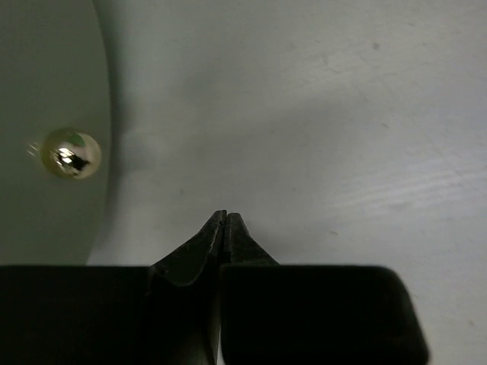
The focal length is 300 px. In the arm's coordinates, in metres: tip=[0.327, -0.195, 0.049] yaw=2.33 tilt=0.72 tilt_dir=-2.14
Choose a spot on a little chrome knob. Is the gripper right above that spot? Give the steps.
Little chrome knob: at (70, 152)
Going straight down, the gripper lands at: (240, 203)
Error right in the image ≈ -0.071 m
Error up in the image ≈ 0.034 m
Image right, in the arm's axes = (cos(yaw), sin(yaw)) = (cos(2.33), sin(2.33)) = (-0.688, 0.725)
Image up, in the arm's axes = (-sin(yaw), cos(yaw)) = (-0.725, -0.688)
Move = error right · image right + error up · image up = -0.071 · (-0.688, 0.725) + 0.034 · (-0.725, -0.688) = (0.024, -0.075) m
Goal = tip + move = (0.327, -0.195) + (0.024, -0.075) = (0.351, -0.270) m
Length of the move = √(0.024² + (-0.075)²) = 0.079 m
Lined up (within 0.02 m)? 0.079 ≥ 0.02, so no
